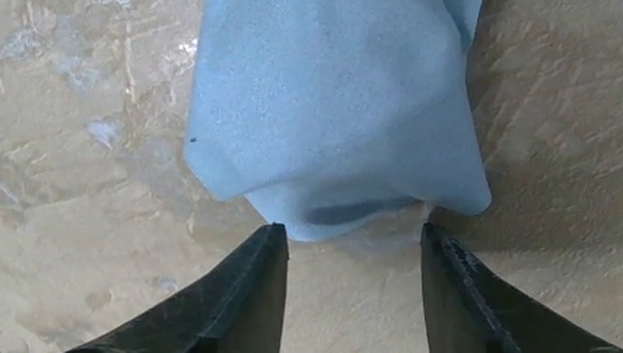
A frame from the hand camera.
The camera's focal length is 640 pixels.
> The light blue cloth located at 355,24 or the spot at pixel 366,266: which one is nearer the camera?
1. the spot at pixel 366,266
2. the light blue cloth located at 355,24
2
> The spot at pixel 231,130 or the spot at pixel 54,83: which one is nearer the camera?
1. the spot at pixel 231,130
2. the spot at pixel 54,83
1
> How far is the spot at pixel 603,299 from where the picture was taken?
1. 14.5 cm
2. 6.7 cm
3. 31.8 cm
1
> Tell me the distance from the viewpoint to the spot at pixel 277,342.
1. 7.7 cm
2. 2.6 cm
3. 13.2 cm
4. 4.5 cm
3
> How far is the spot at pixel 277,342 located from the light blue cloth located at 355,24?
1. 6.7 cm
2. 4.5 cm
1
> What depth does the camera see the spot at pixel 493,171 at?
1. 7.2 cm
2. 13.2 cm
2
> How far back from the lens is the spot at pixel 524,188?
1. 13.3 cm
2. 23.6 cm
1
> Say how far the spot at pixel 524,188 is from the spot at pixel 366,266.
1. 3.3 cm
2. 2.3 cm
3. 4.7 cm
3
